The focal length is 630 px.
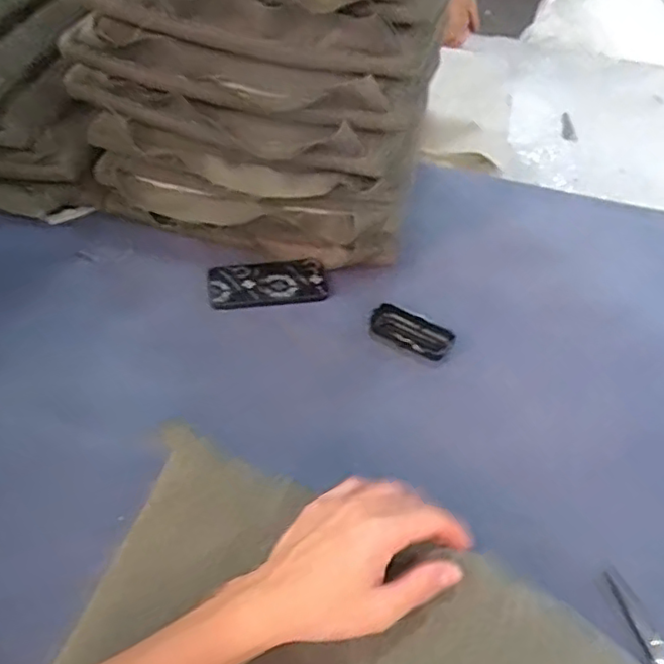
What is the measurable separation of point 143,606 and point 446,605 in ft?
0.733

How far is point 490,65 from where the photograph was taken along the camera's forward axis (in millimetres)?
1238

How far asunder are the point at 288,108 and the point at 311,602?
1.724 feet

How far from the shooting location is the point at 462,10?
6.215ft

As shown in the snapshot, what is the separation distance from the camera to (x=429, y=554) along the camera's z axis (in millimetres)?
443

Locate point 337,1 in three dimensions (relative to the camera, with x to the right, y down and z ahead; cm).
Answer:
(0.6, -33.0, 63.3)

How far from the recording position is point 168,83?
756 millimetres

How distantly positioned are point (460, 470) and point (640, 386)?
0.246 meters

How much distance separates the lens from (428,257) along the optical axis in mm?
924

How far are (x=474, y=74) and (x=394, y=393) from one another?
0.750 m

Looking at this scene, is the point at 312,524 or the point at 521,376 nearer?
the point at 312,524

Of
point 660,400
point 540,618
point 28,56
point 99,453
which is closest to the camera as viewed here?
point 540,618

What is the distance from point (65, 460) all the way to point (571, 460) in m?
0.538

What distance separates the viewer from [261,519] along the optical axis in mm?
485

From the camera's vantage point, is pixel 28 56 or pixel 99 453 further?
pixel 28 56

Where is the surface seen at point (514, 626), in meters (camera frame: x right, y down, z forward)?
(0.128, 0.207, 0.446)

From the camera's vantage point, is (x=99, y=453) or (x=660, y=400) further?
(x=660, y=400)

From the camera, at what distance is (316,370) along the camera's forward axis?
77.2 centimetres

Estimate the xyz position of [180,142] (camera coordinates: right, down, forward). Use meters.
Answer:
(-0.194, -0.241, 0.808)

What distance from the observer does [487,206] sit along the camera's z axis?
1.019 m

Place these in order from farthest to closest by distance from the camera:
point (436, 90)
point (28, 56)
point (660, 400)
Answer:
point (436, 90)
point (28, 56)
point (660, 400)

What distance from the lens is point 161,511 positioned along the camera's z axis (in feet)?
1.623

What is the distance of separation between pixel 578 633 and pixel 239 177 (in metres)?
0.622
